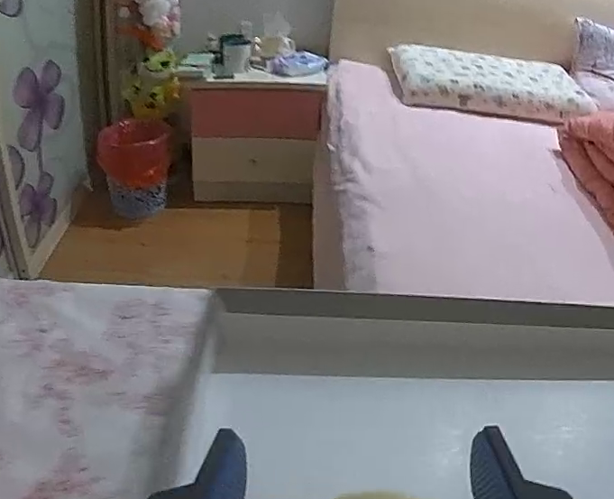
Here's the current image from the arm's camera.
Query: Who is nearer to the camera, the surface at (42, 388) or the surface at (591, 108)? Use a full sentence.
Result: Of the surface at (42, 388) and the surface at (591, 108), the camera is closer to the surface at (42, 388).
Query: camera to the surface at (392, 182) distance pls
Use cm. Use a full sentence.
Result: Looking through the camera, the surface at (392, 182) is about 117 centimetres away.
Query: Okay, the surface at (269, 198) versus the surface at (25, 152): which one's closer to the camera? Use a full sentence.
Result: Comparing the surface at (269, 198) with the surface at (25, 152), the nearer to the camera is the surface at (25, 152).
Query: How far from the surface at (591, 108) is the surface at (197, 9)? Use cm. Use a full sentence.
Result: The surface at (591, 108) lies at a distance from the surface at (197, 9) of about 143 centimetres.
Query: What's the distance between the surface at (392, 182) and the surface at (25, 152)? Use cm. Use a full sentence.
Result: Taking depth into account, the surface at (392, 182) and the surface at (25, 152) are 106 centimetres apart.
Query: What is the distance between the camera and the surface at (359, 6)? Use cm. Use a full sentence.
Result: From the lens, the surface at (359, 6) is about 186 centimetres away.
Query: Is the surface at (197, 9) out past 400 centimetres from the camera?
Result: Nope.
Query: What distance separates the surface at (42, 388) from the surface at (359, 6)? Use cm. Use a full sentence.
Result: The vector from the surface at (42, 388) to the surface at (359, 6) has a length of 189 centimetres.
